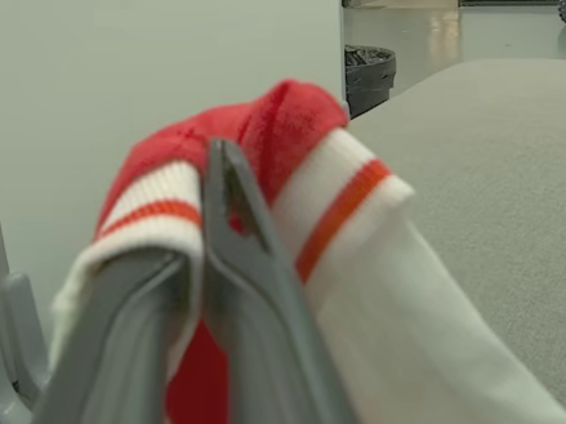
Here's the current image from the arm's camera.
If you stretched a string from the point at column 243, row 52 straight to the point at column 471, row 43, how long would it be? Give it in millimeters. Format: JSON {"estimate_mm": 2291}
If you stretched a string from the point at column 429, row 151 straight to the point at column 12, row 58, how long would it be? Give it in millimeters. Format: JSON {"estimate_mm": 543}
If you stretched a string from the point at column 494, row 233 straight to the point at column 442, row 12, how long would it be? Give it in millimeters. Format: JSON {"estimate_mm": 3663}
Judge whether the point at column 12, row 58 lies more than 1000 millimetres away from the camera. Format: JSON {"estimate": false}
